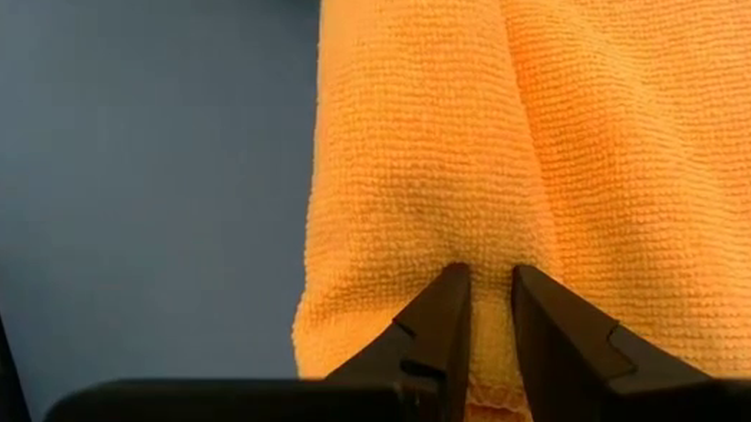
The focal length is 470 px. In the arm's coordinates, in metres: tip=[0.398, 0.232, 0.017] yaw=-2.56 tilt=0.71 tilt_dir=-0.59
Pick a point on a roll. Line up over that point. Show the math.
Roll: pixel (484, 256)
Spot straight below the gripper: (489, 285)
Offset right in the picture ≈ 0.000 m
Offset up in the picture ≈ 0.006 m
Picture right, in the arm's axes = (cos(yaw), sin(yaw)) = (cos(-2.56), sin(-2.56)) = (-0.836, -0.549)
Picture up, in the arm's axes = (-sin(yaw), cos(yaw)) = (0.549, -0.836)
Move = offset right × picture right + offset up × picture up = 0.000 × (-0.836, -0.549) + 0.006 × (0.549, -0.836) = (0.003, -0.005) m
New position = tip + move = (0.398, 0.232) + (0.003, -0.005) = (0.401, 0.227) m
Length of the move = √(0.003² + (-0.005)²) = 0.006 m
Lined up to begin with (within 0.02 m)? 0.006 < 0.02, so yes
